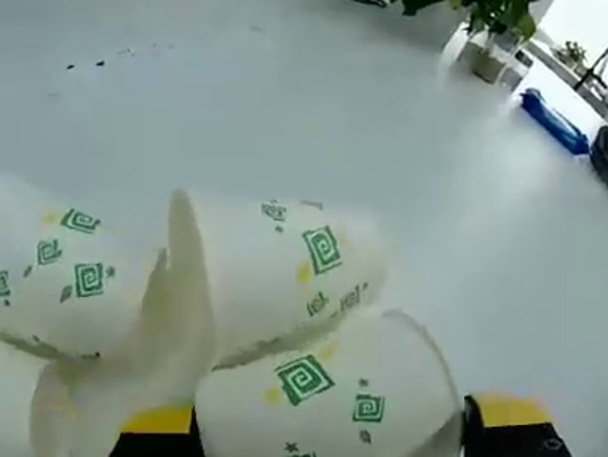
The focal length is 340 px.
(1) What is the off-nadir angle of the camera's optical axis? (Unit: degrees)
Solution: 39 deg
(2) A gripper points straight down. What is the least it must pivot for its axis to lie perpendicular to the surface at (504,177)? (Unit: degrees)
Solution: 0 deg
